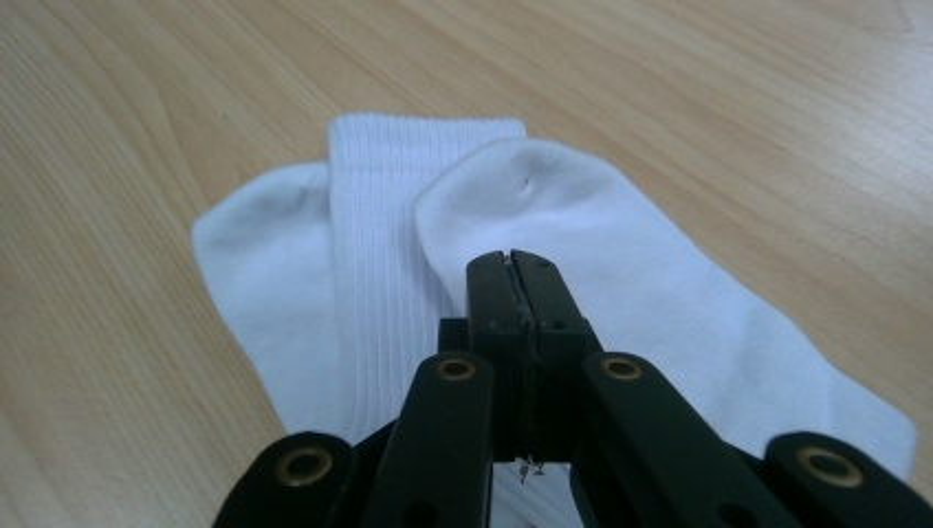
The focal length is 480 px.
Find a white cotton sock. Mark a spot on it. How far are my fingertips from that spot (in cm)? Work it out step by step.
Where the fingertips would meet: pixel (503, 300), depth ≈ 11.2 cm
White cotton sock: pixel (533, 196), depth ≈ 15.7 cm
Ahead = object depth - fingertip depth = 15.7 - 11.2 = 4.5 cm
Right of the fingertips ≈ 1.4 cm
Down from the fingertips ≈ -3.1 cm
Distance = √(ahead² + right² + down²) = √(4.5² + 1.4² + (-3.1)²) = 5.6 cm
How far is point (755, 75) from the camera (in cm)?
18.2
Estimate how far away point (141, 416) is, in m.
0.147
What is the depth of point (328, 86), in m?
0.193
